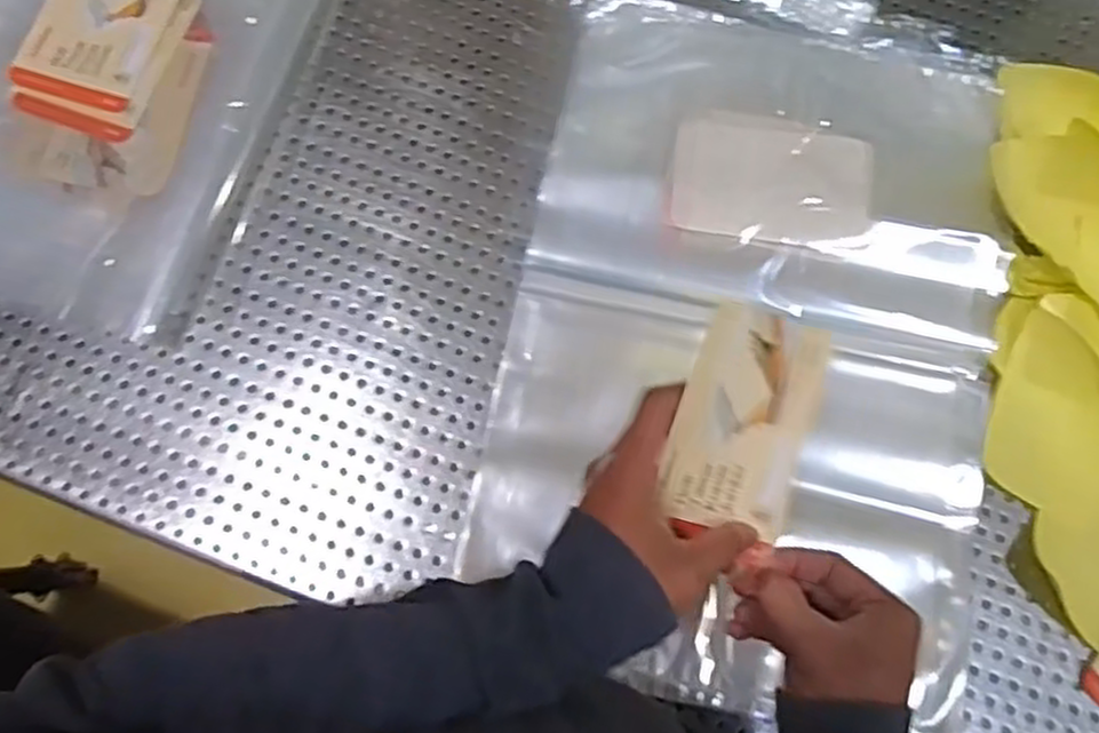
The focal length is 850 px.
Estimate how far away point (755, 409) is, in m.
0.434
